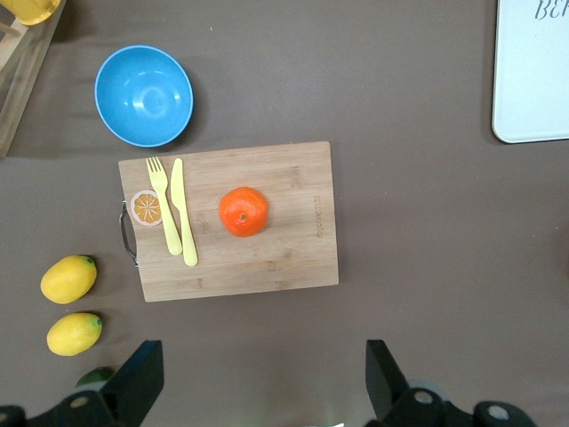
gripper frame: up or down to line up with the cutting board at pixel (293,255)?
down
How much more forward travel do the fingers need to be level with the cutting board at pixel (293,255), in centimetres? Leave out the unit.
40.3
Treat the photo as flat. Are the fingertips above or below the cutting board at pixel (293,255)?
below
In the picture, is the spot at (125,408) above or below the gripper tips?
below
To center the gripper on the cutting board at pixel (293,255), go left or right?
right
